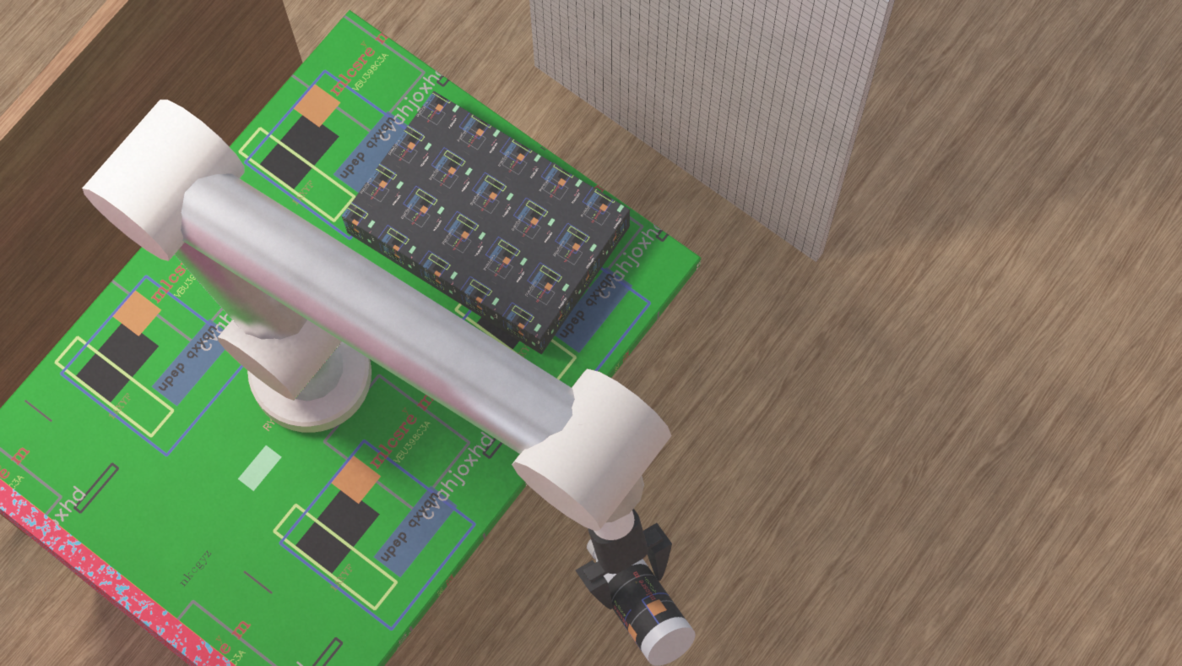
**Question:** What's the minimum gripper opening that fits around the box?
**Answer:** 20 centimeters

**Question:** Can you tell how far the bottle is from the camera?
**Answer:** 224 centimeters

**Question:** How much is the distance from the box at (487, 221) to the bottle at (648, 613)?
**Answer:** 53 centimeters

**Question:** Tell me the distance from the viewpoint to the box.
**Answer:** 249 centimeters

